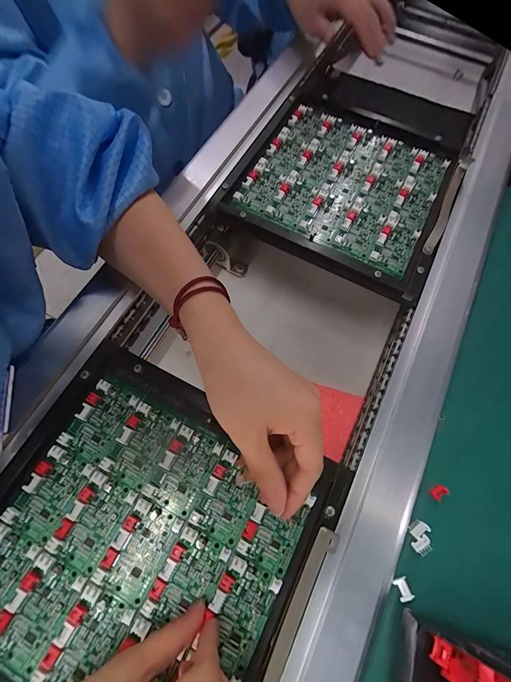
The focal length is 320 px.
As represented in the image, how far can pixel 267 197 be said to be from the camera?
1.094 ft

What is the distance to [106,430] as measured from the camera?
25.6 centimetres

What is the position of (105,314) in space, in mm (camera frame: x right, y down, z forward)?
(-136, -24, 291)

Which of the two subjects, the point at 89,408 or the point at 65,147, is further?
the point at 89,408

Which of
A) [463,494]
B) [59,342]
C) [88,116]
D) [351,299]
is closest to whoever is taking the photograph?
[88,116]

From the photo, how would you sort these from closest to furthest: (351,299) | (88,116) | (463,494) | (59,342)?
(88,116) → (59,342) → (351,299) → (463,494)

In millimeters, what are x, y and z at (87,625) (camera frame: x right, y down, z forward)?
(-111, 187, 211)

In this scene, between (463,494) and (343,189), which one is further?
(463,494)

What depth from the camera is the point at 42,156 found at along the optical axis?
20.0cm

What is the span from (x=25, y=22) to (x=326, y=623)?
3.210 ft

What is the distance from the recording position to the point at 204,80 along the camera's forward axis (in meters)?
0.45

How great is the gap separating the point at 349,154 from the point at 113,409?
13.25 inches

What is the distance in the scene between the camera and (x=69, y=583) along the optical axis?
220mm

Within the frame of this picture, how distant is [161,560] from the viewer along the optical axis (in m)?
0.23

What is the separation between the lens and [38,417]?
274mm

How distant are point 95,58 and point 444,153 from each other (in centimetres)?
33.2

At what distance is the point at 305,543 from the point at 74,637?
0.16 m

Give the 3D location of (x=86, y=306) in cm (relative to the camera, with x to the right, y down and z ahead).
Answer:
(-15.3, -3.1, 29.0)

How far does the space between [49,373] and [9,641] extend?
0.604 ft

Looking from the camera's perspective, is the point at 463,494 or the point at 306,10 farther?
the point at 463,494

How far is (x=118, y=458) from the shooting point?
0.818 feet

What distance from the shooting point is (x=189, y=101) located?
44.4cm

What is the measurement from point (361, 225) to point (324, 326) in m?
0.13
